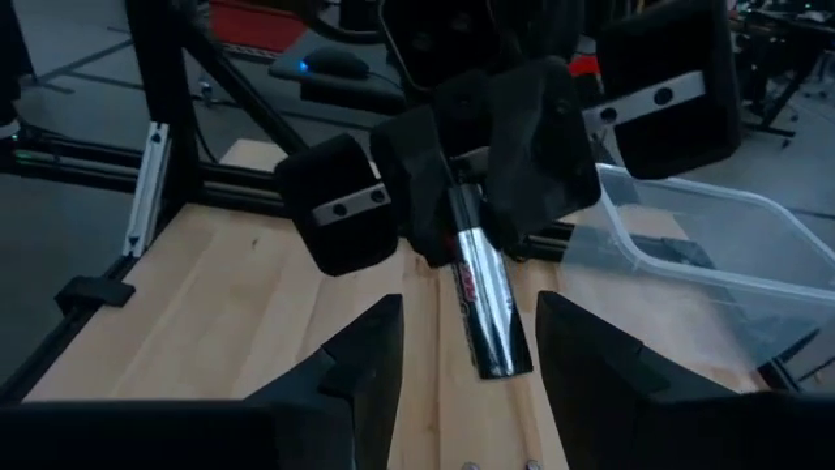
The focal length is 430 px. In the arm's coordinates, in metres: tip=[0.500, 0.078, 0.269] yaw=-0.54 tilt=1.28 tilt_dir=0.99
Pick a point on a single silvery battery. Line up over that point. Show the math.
Single silvery battery: at (479, 283)
Spot straight below the gripper: (461, 309)
Offset right in the picture: about 0.002 m
Offset up in the picture: about -0.001 m
Picture right, in the arm's axes = (cos(yaw), sin(yaw)) = (cos(-0.54), sin(-0.54)) = (0.858, -0.514)
Picture up, in the arm's axes = (-sin(yaw), cos(yaw)) = (0.514, 0.858)
Move = offset right * picture right + offset up * picture up = 0.002 * (0.858, -0.514) + (-0.001) * (0.514, 0.858) = (0.001, -0.002) m
Goal = tip + move = (0.500, 0.078) + (0.001, -0.002) = (0.501, 0.076) m
Distance to move = sqrt(0.001^2 + (-0.002)^2) = 0.002 m
Lined up already (within 0.02 m)? 0.002 < 0.02, so yes
